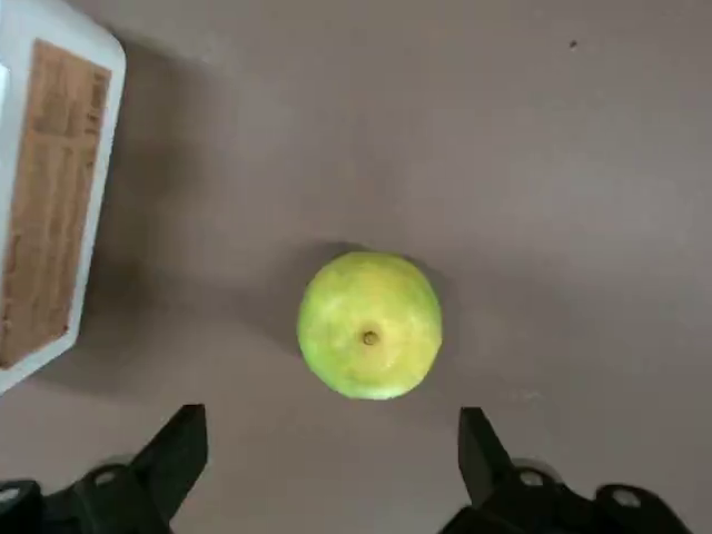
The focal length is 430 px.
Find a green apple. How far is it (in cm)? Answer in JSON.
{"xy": [369, 327], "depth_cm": 21.6}
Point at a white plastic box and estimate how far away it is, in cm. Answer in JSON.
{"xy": [62, 66], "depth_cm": 19.5}
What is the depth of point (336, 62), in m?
0.252
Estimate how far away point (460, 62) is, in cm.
25.2
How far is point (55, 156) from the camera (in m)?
0.206
